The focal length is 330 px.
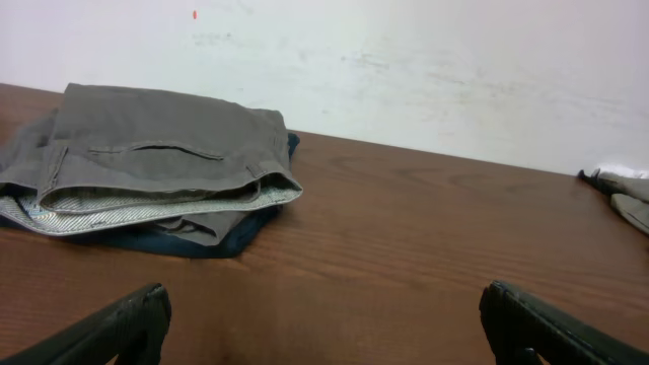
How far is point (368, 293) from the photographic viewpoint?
317 mm

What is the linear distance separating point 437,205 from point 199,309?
1.137 ft

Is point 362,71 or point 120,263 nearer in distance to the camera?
point 120,263

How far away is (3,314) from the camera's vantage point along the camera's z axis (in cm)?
23.8

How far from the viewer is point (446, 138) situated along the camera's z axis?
62.6 cm

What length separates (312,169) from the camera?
502 millimetres

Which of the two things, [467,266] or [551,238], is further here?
[551,238]

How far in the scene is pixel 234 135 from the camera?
401 mm

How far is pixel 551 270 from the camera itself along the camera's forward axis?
0.40m

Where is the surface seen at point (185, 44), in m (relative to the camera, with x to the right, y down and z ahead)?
(-0.234, -0.229, 0.539)

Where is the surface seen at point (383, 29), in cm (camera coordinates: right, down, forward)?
(9.2, -24.8, 53.1)

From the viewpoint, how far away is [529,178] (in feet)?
2.02

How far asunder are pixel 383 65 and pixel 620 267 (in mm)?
444

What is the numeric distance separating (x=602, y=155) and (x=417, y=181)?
42.4 centimetres

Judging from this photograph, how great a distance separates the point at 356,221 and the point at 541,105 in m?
0.44

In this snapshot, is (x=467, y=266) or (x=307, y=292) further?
(x=467, y=266)

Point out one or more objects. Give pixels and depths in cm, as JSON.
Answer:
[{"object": "white wall", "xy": [406, 61], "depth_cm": 55.5}]

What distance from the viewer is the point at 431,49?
545mm
